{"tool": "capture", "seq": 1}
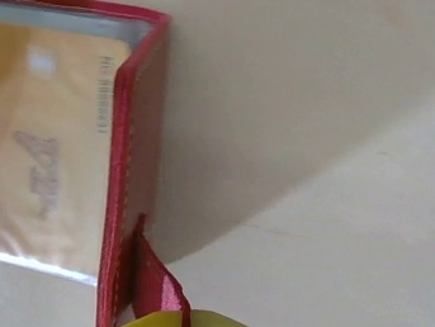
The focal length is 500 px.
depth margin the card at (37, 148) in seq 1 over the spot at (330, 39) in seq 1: 30 mm
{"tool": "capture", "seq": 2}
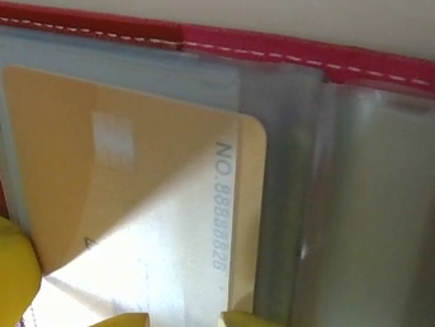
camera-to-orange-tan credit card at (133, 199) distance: 92 mm
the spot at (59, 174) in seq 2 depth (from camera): 100 mm
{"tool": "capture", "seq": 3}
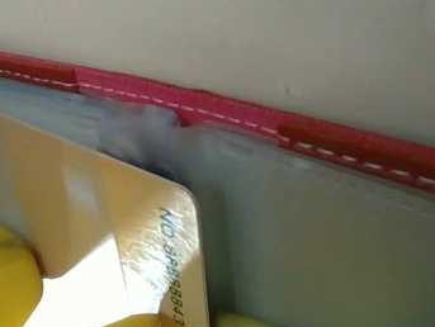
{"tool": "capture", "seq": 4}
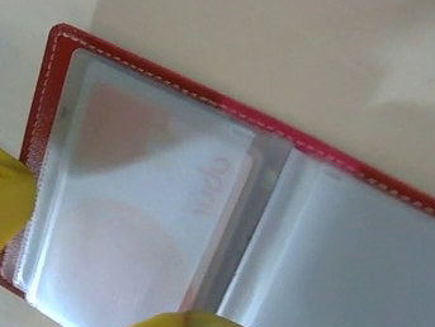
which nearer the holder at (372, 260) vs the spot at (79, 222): the holder at (372, 260)
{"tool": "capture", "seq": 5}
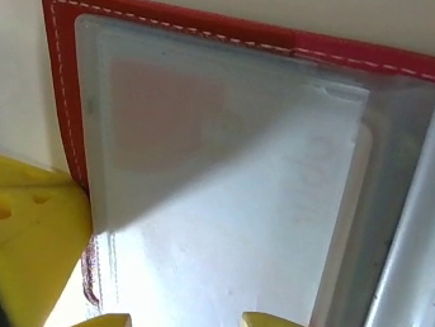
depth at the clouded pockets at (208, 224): 110 mm
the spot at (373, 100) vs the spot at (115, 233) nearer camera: the spot at (373, 100)
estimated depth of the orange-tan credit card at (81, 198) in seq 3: 91 mm
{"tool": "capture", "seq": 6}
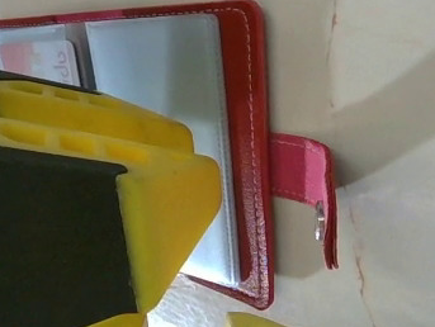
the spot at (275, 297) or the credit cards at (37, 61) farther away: the credit cards at (37, 61)
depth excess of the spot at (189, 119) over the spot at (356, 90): 29 mm
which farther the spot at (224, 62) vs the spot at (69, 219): the spot at (224, 62)
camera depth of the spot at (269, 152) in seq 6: 158 mm
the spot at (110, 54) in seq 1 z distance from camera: 161 mm
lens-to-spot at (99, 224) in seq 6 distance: 101 mm
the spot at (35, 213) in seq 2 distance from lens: 110 mm
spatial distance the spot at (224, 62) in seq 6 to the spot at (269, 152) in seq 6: 31 mm
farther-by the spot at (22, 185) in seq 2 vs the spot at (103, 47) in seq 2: 24 mm
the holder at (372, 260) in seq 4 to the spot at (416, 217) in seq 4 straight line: 16 mm
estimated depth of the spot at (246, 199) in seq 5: 101 mm
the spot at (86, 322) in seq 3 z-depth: 113 mm
